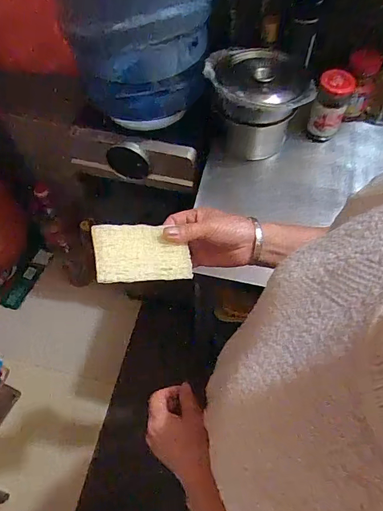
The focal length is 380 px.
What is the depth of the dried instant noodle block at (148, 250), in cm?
42.6
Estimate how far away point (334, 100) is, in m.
0.682
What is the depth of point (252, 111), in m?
0.650
